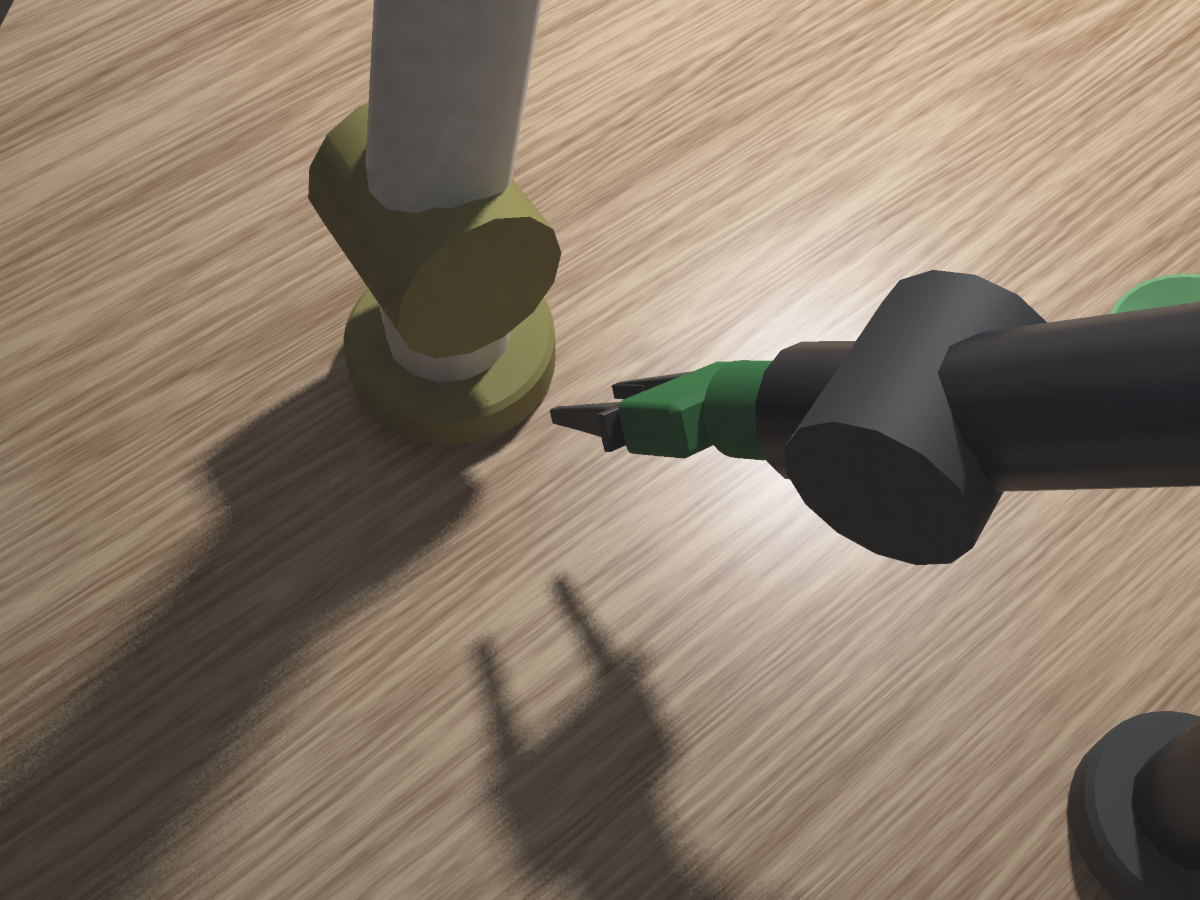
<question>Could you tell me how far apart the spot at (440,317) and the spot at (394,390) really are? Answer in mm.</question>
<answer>approx. 109 mm</answer>
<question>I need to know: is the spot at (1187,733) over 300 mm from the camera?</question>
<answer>yes</answer>
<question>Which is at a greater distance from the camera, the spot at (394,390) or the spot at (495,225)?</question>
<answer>the spot at (394,390)</answer>
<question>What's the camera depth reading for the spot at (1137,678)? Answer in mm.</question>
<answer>approx. 758 mm</answer>
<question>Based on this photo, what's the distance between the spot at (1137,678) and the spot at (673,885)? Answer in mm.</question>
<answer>approx. 312 mm</answer>
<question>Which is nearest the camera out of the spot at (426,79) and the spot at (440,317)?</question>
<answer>the spot at (426,79)</answer>
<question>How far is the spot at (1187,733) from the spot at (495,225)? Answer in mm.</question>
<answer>approx. 451 mm</answer>
